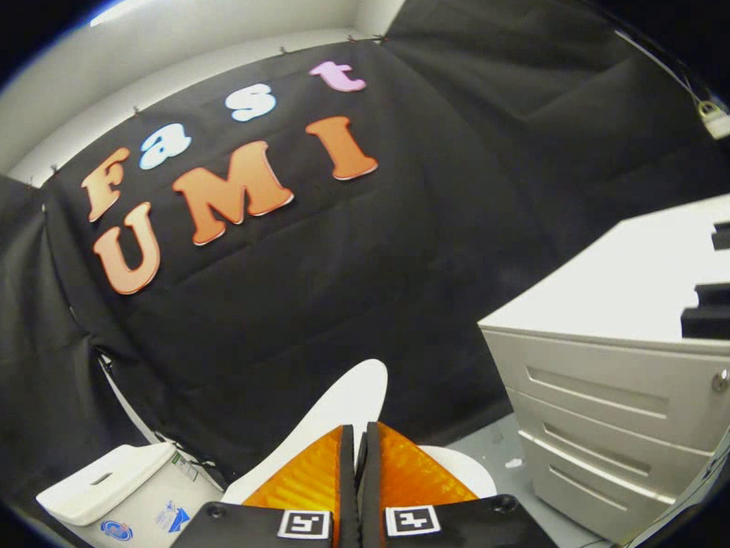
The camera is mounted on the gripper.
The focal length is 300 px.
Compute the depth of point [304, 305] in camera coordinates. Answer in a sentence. It's about 0.971 m away.
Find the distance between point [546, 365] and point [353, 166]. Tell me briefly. roughly 0.943 m
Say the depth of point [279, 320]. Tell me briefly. 0.959 m, roughly.
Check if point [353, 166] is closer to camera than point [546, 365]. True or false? False.
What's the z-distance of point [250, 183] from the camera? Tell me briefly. Close to 0.963 m.
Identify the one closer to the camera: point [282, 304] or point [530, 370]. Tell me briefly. Closer: point [530, 370]
